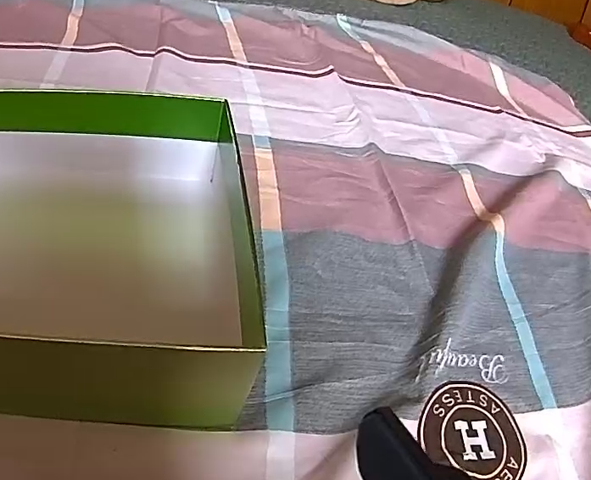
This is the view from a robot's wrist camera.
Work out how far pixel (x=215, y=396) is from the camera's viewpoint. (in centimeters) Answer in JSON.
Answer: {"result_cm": 22.7}
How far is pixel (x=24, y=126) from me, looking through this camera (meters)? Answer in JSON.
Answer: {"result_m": 0.323}
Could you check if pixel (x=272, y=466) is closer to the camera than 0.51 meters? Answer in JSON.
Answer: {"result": true}
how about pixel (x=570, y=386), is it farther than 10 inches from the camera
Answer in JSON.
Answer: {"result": true}
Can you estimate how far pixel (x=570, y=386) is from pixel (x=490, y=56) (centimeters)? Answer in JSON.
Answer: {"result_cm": 57.9}
